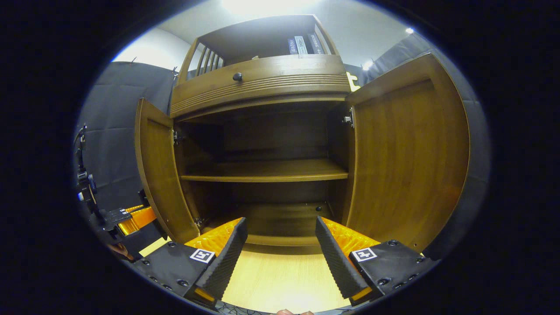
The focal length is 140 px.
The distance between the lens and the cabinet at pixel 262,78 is 31 cm.
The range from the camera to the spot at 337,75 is 28 cm.
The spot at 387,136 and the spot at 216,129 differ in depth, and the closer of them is the spot at 387,136.
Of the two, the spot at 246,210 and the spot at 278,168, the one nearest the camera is the spot at 278,168.
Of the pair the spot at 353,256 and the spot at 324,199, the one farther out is the spot at 324,199.
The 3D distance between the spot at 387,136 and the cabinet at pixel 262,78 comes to 33 cm.
